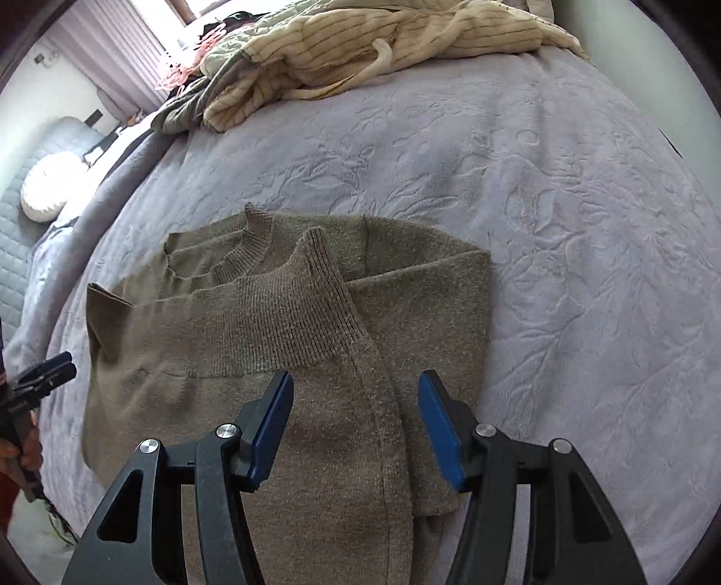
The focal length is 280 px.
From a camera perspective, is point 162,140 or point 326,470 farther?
point 162,140

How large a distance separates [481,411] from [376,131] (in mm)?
254

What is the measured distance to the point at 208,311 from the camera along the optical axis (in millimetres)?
200

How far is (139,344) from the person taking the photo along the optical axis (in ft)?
0.731

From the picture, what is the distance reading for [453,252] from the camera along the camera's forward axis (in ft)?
0.542

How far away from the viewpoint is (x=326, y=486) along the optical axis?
0.129 metres

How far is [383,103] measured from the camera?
0.249 metres

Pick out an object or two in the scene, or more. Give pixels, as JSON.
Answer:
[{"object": "white pillow", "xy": [45, 184]}]

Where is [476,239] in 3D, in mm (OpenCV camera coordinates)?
(82, -46, 173)

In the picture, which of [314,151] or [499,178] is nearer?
[499,178]

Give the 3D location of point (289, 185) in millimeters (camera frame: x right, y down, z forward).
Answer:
(-63, -114, 235)

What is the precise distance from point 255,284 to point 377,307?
0.092 m

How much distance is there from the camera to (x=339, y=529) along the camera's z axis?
11.6 cm

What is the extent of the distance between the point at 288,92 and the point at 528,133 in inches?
14.01

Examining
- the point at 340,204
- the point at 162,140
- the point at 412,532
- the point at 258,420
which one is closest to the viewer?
the point at 258,420

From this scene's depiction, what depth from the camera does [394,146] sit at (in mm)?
219

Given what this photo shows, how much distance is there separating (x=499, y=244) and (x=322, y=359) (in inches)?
5.37

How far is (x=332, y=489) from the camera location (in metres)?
0.128
